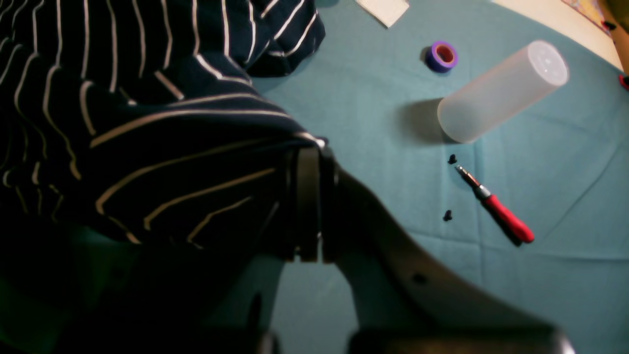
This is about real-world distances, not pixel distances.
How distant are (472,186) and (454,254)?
11.0 centimetres

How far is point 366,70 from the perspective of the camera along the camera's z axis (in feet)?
1.318

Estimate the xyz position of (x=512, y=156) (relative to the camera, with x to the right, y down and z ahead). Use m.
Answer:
(0.328, -0.035, 0.445)

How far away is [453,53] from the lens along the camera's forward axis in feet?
1.476

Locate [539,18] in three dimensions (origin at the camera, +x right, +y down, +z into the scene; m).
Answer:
(0.504, -0.356, 0.597)

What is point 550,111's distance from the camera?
51.2 centimetres

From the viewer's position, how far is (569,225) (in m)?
0.441

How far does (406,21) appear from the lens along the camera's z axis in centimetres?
46.1

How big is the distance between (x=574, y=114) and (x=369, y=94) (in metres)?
0.467

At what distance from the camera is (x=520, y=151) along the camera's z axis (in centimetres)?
45.4

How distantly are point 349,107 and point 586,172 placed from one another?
0.480m

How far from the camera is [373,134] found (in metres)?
0.371

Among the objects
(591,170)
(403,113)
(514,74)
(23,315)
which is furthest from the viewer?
(591,170)

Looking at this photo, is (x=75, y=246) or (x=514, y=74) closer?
(x=75, y=246)

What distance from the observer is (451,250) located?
1.166ft

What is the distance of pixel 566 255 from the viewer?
420mm

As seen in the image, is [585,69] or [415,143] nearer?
[415,143]

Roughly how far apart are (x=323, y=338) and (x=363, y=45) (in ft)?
1.314

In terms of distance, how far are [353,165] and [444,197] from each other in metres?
0.143

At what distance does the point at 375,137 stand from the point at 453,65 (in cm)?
20.8

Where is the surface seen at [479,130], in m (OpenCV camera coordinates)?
(0.235, -0.067, 0.385)

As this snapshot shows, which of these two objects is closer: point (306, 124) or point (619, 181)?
point (306, 124)

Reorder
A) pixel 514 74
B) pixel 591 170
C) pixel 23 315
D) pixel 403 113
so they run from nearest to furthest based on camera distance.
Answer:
pixel 23 315, pixel 514 74, pixel 403 113, pixel 591 170
